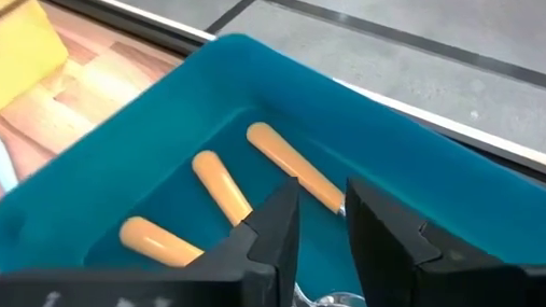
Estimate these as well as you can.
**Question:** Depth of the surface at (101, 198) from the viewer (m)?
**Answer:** Around 0.23 metres.

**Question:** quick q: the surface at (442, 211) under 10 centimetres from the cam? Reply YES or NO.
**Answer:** NO.

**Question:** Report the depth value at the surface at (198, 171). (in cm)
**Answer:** Around 25 centimetres.

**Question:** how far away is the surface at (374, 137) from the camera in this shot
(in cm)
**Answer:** Around 21 centimetres.

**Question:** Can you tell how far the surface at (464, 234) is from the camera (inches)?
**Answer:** Around 8 inches.

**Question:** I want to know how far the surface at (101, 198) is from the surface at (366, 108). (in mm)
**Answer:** Around 176 millimetres.

